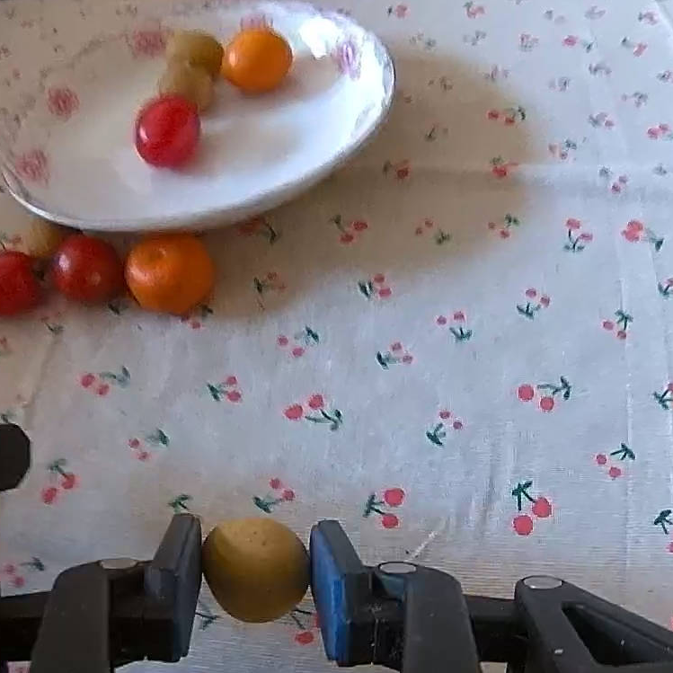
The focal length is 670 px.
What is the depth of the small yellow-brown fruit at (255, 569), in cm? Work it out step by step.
Real size ≈ 2.2 cm
Edges: (255, 518), (255, 623)
Size in pixels = 623 − 518 = 105 px
Distance from the camera = focal length × real size / size in pixels = 670 × 2.2 / 105 = 14.0 cm
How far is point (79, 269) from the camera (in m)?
0.254
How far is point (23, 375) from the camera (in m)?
0.258
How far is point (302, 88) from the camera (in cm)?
31.0
